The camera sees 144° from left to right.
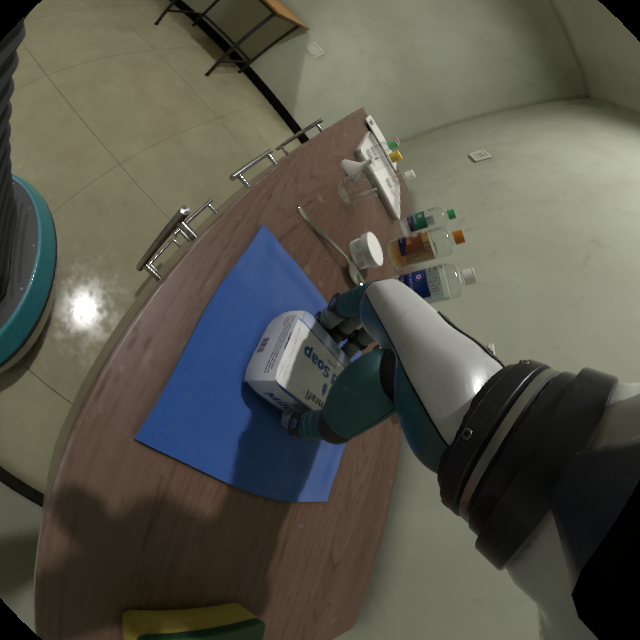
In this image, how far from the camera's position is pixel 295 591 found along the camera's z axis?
0.471ft

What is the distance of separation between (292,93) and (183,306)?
236.0cm

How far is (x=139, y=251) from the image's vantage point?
77.9 cm

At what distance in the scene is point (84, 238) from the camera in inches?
23.29

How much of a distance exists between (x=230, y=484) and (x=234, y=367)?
82 mm

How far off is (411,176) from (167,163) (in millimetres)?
1063

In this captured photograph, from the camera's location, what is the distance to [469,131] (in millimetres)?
1155

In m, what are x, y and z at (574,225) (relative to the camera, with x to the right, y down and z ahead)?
(0.666, -0.247, 0.396)

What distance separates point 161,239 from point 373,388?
0.899ft

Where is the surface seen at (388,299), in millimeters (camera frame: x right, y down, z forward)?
(32, -10, 116)

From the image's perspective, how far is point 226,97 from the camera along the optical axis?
1229mm

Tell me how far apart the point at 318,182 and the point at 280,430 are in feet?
0.997

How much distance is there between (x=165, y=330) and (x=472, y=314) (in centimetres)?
53.6

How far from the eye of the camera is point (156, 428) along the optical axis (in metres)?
0.108

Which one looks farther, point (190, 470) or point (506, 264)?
point (506, 264)

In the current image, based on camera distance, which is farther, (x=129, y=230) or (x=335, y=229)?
(x=129, y=230)

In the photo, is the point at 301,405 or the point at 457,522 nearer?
the point at 301,405

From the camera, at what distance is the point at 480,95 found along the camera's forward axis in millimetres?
1141

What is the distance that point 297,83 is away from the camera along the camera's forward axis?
146.1cm

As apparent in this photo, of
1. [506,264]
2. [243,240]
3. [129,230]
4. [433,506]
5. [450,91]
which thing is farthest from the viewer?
[450,91]

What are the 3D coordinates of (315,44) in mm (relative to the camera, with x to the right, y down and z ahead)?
(-35, -2133, 1144)

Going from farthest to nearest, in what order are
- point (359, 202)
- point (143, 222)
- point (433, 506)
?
1. point (143, 222)
2. point (359, 202)
3. point (433, 506)

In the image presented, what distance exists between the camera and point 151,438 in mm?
104
